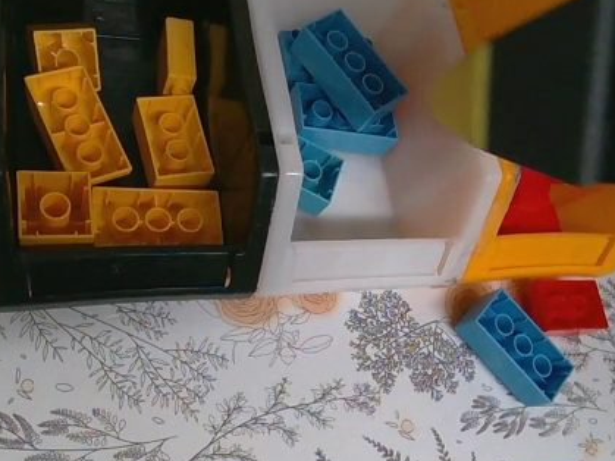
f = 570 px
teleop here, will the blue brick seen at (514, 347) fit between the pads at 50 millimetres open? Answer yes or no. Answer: Yes
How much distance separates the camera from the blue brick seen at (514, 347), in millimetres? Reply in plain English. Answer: From where the picture was taken, the blue brick seen at (514, 347) is about 324 millimetres away.
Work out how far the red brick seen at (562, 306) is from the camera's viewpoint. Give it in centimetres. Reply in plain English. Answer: Along the camera's viewing axis, the red brick seen at (562, 306) is 34.7 centimetres out.
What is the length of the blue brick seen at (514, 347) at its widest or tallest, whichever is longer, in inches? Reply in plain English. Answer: Physically, the blue brick seen at (514, 347) is about 2.7 inches in length.
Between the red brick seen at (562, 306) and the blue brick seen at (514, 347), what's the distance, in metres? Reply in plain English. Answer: The estimated distance from the blue brick seen at (514, 347) to the red brick seen at (562, 306) is 0.052 metres.
